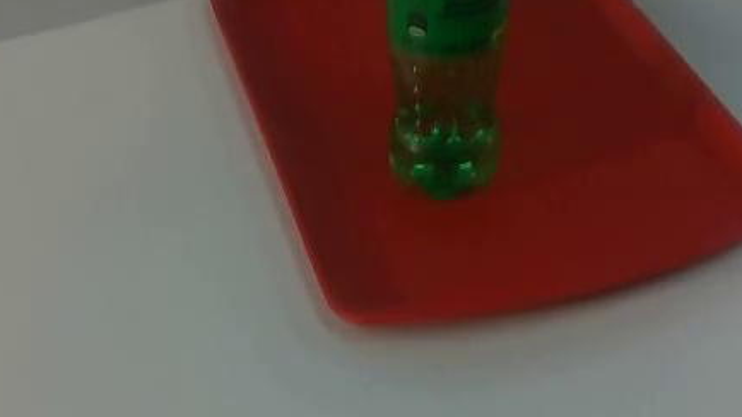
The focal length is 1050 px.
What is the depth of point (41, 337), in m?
0.539
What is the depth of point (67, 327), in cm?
54.2
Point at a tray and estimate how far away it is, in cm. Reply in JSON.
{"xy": [618, 149], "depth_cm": 60.5}
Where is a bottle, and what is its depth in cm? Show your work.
Location: (450, 81)
Edges: (394, 63), (500, 63)
Apparent span = 500 - 394 = 106 px
Physical span ≈ 5.4 cm
Distance from the camera = focal length * physical span / apparent span = 1050 * 5.4 / 106 = 53.5 cm
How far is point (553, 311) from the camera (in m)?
0.533
